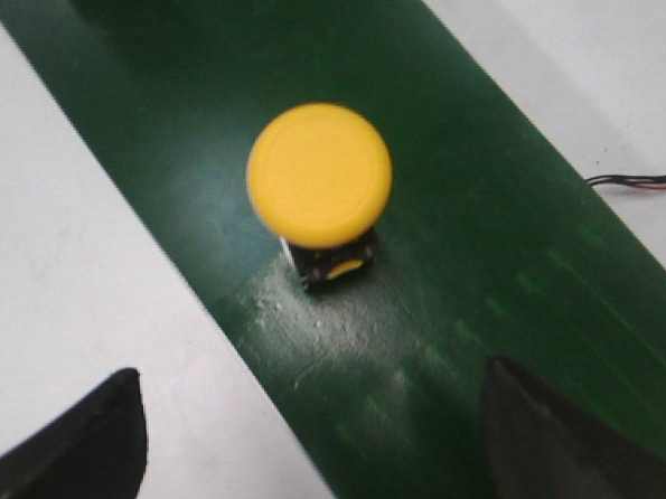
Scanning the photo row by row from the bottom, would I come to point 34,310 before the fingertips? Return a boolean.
false

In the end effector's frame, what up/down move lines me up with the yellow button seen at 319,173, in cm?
4.2 cm up

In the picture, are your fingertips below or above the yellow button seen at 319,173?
below

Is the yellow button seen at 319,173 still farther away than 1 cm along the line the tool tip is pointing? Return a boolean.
true

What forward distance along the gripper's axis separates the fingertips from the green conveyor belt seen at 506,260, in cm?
approximately 9.9 cm

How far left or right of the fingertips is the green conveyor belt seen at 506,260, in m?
0.071 m to the right

